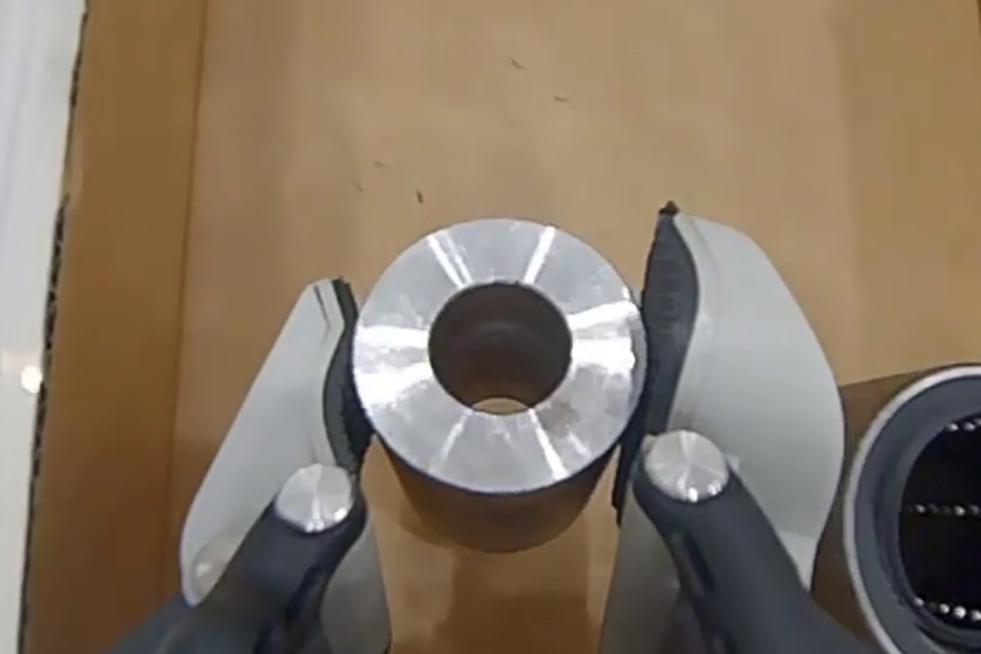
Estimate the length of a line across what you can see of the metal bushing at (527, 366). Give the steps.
Physical span ~ 3.6 cm
Edge pixels: (381, 440), (637, 312)
Span in pixels = sqrt((637 - 381)**2 + (440 - 312)**2) = 286 px
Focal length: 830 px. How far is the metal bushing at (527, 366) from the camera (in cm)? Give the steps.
Depth = focal length * physical span / span in pixels = 830 * 3.6 / 286 = 10.4 cm
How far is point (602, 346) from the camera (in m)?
0.106
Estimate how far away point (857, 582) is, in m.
0.115
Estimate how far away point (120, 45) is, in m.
0.131
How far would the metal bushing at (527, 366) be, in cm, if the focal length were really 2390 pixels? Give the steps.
Depth = focal length * physical span / span in pixels = 2390 * 3.6 / 286 = 30.1 cm
